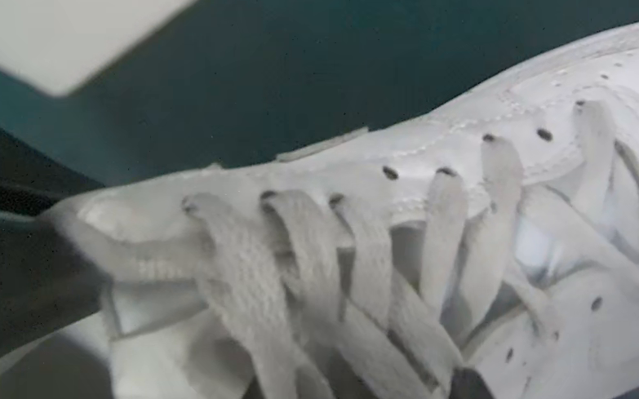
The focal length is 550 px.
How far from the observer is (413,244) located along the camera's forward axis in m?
0.11

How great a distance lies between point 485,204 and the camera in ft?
0.38

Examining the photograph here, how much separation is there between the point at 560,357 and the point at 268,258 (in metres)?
0.08

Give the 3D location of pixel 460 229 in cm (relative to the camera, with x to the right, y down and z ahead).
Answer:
(2.9, 0.5, 11.1)

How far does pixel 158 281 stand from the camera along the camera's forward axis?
9.3 centimetres

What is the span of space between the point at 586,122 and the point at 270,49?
14.1 cm

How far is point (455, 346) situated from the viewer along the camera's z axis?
10.8cm

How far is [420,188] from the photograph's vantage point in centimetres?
11.3

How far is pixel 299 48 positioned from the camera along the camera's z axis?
0.759 feet

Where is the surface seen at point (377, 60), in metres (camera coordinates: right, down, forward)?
(0.025, -0.056, 0.228)

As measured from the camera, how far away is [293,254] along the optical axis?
0.312 ft

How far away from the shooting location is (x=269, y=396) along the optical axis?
0.09m

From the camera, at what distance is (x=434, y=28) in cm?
22.7

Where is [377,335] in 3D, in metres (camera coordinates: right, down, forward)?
(0.010, 0.021, 0.099)
